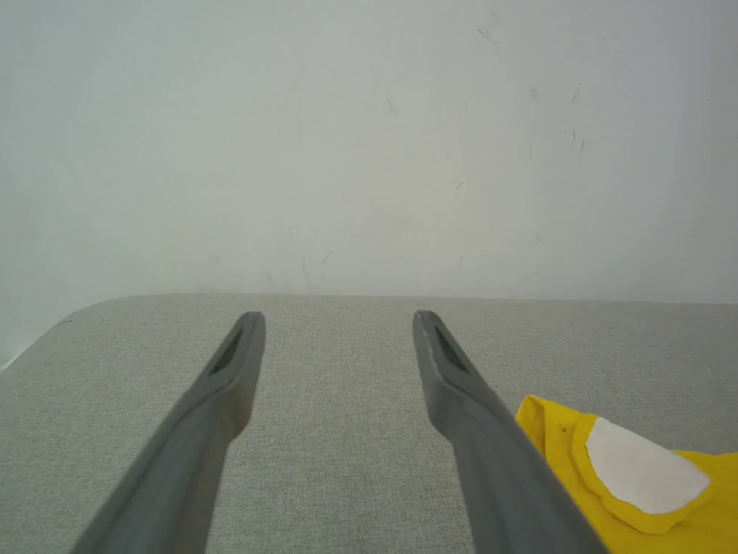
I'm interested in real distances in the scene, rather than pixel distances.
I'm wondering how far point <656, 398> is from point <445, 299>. 22.1 cm
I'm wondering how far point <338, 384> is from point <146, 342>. 19.0 cm
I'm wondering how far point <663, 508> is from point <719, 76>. 66.0 cm
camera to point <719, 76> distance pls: 55.8 cm
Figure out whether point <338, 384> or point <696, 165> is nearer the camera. Point <338, 384>
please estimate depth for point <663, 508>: 23.2 cm
